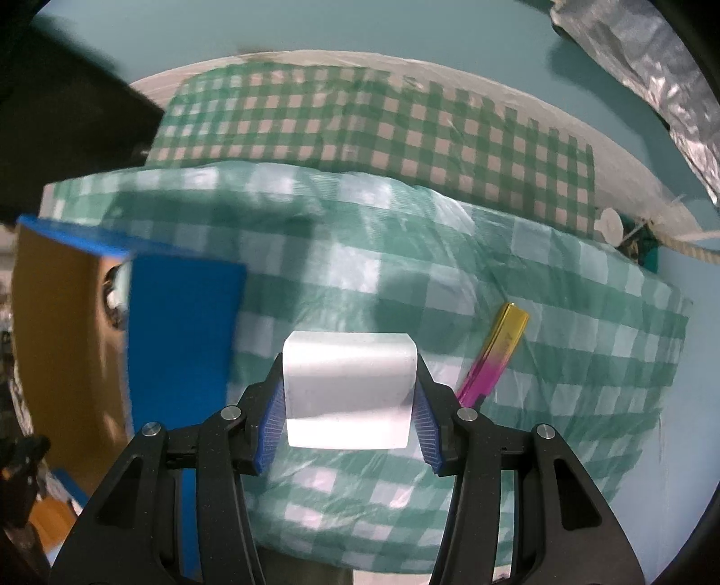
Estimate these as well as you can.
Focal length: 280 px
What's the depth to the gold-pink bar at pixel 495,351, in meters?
about 0.167 meters

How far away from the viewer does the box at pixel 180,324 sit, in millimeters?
about 125 millimeters

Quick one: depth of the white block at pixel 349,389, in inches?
about 3.8 inches

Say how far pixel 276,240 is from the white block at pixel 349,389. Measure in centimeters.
about 12.6 centimeters

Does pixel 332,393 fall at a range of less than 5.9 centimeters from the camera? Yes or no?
no

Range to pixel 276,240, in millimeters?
about 188 millimeters

